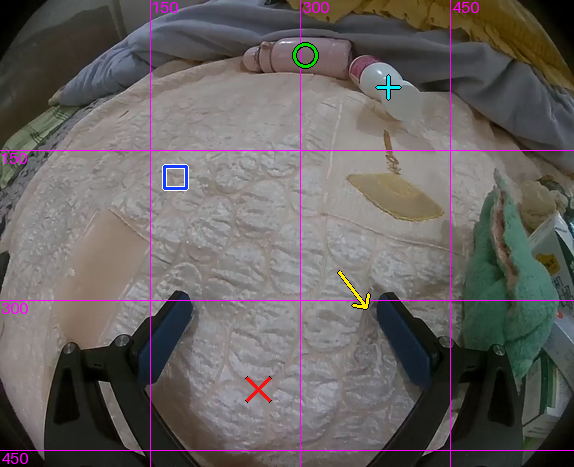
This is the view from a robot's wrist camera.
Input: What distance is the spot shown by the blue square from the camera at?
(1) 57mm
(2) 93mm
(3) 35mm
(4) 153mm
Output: (4)
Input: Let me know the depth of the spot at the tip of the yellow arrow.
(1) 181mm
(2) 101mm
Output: (2)
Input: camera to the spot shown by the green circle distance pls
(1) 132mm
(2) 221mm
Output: (2)
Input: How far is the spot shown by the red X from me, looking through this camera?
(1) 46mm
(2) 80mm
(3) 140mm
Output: (2)
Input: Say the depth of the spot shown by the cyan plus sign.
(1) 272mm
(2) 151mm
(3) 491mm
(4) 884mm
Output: (2)
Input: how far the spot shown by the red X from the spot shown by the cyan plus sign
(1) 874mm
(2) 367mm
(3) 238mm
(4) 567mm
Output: (3)
